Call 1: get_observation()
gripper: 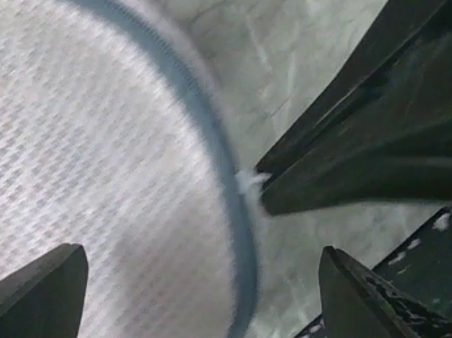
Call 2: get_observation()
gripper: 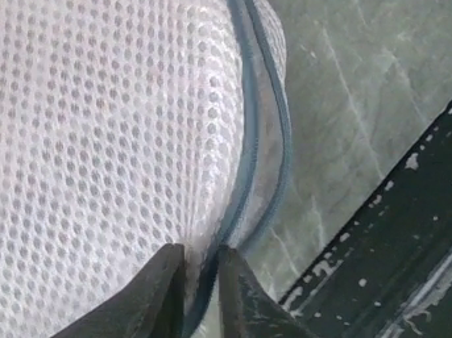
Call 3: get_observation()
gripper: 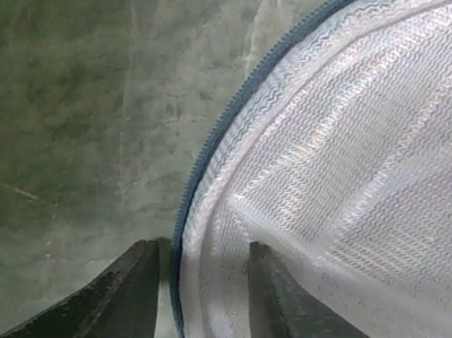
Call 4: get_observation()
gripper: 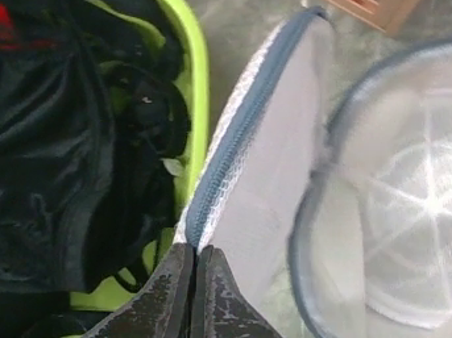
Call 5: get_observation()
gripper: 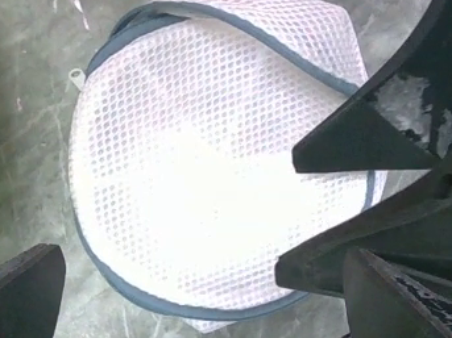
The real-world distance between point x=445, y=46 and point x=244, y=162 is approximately 11.8 cm.
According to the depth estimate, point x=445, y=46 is 23.3 cm from the camera.
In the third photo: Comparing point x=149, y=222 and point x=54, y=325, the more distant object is point x=149, y=222.
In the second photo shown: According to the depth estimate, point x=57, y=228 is 16.3 cm from the camera.
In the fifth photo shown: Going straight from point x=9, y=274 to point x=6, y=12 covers 23.2 cm.
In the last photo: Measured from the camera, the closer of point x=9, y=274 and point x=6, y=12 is point x=9, y=274.
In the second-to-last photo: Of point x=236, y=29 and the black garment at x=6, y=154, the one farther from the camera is point x=236, y=29.
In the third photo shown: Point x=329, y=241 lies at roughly 14.3 cm from the camera.
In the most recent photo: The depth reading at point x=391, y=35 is 37.8 cm.
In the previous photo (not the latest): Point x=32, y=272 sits 31.3 cm from the camera.
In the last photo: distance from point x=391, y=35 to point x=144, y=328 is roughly 24.6 cm
